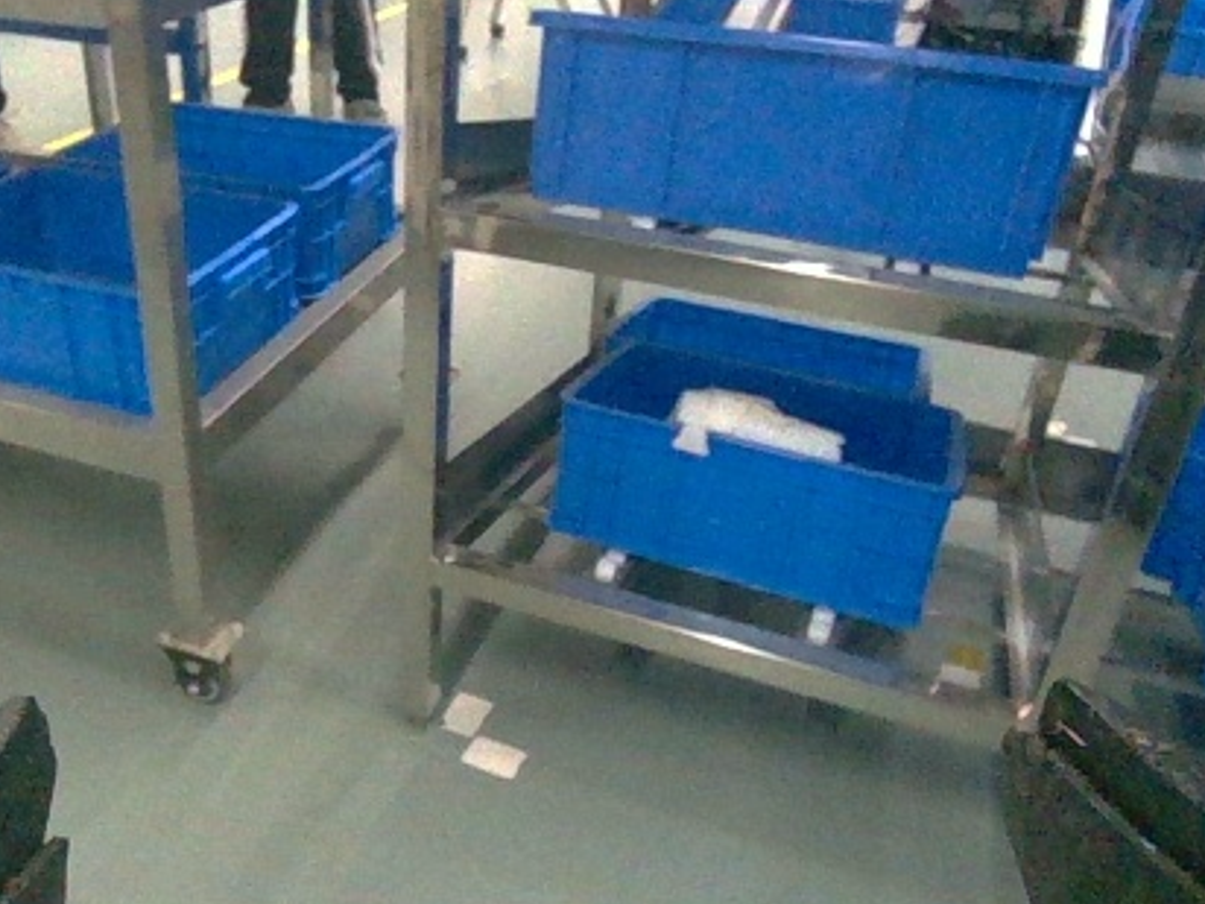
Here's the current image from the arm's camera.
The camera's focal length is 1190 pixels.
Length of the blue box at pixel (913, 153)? 45.2 cm
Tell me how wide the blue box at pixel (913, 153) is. 16.6 cm
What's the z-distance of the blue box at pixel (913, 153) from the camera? 99.8 cm
